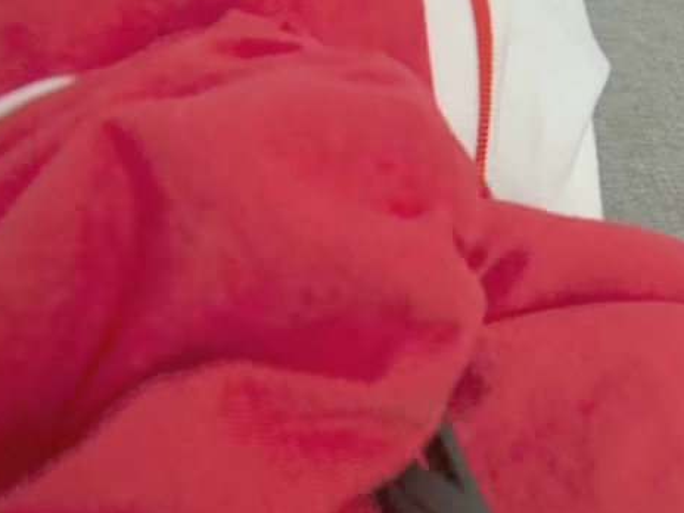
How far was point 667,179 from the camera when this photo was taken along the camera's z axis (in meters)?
0.188

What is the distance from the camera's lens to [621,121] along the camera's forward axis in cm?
19.3

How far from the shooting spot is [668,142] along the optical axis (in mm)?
195

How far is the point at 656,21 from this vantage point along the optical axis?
221mm

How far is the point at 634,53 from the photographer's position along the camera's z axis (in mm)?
210

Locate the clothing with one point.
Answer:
(80, 329)
